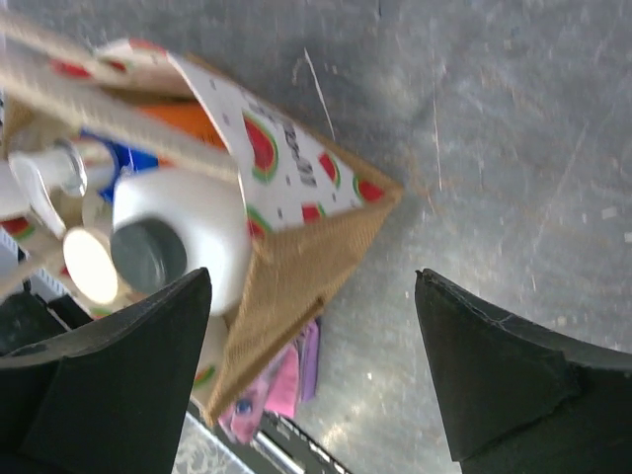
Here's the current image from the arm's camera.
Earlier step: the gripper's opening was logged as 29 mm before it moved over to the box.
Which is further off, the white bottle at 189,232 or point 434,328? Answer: The white bottle at 189,232 is deeper.
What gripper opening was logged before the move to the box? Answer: The gripper's opening was logged as 29 mm.
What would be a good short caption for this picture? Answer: Gripper beside a box of bottles
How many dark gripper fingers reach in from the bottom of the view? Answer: Two
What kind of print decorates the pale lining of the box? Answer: It has a print of red watermelon slices with green rinds on a white background.
